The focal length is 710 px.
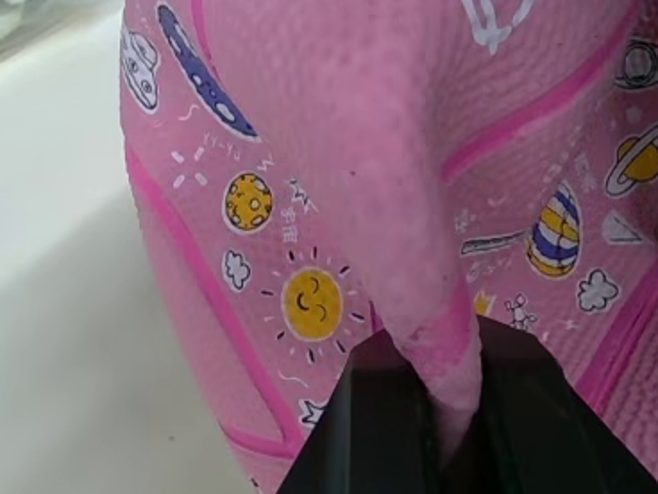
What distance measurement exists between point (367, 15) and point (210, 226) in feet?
0.211

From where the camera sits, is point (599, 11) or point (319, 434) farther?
point (599, 11)

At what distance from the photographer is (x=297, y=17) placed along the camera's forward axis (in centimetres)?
7.3

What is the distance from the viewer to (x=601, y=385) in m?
0.119

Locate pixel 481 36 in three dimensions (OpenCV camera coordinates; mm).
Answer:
(17, -23, 77)

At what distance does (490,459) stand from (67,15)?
1.338ft

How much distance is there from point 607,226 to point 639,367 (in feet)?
0.103

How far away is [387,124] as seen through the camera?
0.066 metres

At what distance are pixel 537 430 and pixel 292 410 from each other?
2.61 inches

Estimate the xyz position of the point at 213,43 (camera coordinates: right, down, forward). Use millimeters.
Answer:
(-14, -24, 86)

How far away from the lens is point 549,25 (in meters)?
0.085

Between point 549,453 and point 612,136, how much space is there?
0.095 m

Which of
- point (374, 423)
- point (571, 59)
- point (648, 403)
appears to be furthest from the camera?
point (648, 403)

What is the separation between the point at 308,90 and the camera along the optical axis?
0.233 feet

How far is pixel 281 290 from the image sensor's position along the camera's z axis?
0.120m

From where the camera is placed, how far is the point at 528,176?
99 mm

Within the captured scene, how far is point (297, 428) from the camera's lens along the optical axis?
124 millimetres

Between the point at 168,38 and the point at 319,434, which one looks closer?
the point at 319,434

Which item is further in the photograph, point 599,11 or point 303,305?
point 303,305

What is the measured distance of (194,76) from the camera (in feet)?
0.382

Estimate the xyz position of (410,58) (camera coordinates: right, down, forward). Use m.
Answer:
(0.008, -0.018, 0.069)

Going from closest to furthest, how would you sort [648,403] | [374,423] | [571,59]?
[374,423] → [571,59] → [648,403]

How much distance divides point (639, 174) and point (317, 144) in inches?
3.75
